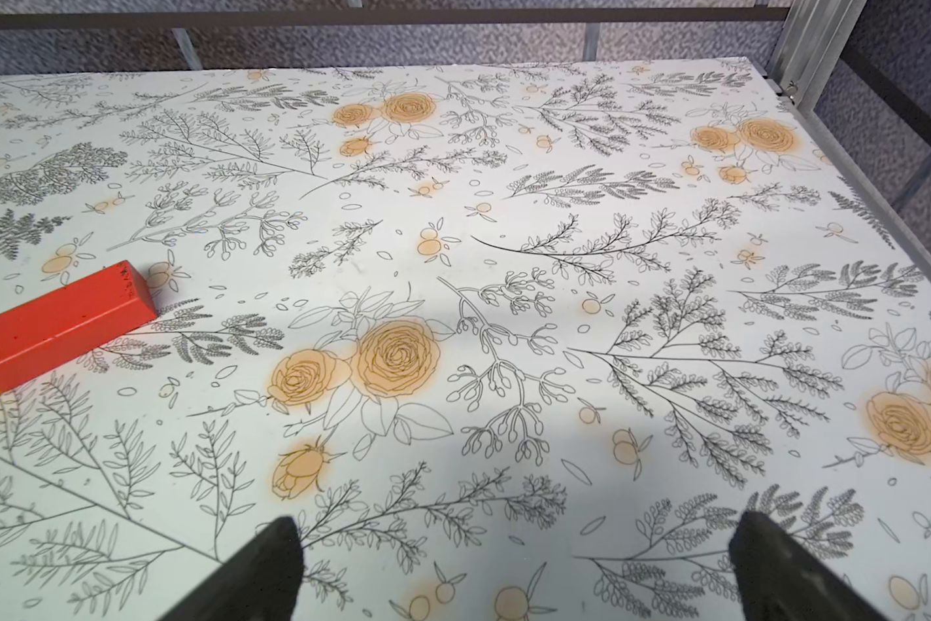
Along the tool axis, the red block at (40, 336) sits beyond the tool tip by 0.099 meters.
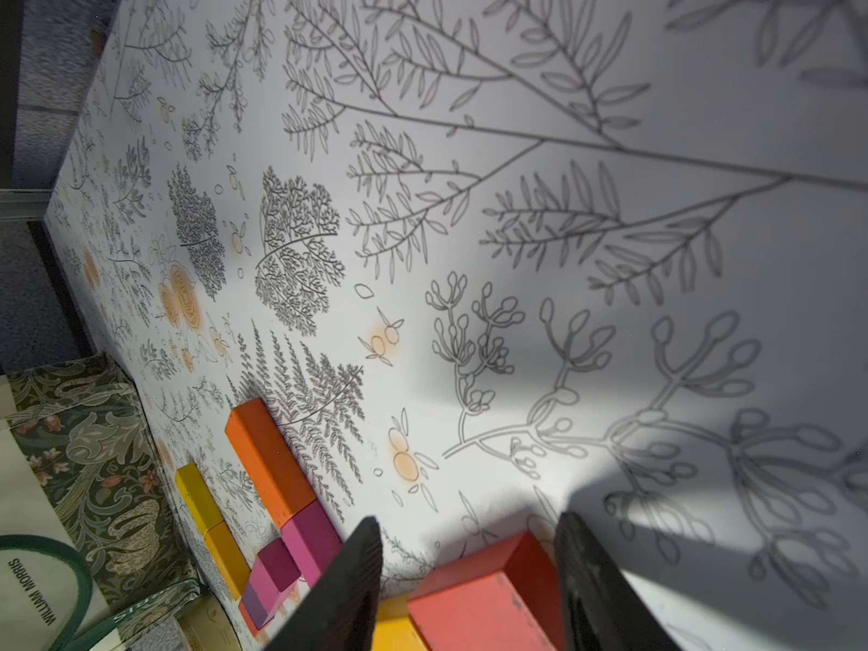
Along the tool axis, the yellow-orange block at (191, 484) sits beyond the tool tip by 0.171 meters.
